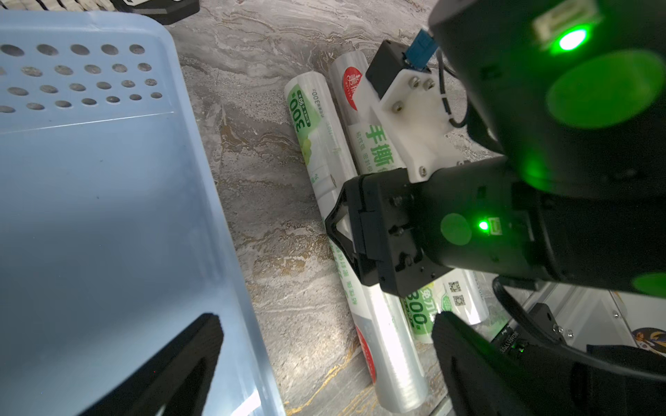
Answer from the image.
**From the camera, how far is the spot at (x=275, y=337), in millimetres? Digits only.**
209

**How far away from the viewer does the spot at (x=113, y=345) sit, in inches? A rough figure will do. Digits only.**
7

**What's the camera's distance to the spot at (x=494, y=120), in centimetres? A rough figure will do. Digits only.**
7

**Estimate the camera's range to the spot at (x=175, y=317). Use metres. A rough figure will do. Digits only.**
0.19

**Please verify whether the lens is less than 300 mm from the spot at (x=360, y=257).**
Yes

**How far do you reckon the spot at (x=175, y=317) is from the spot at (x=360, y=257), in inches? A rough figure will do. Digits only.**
6

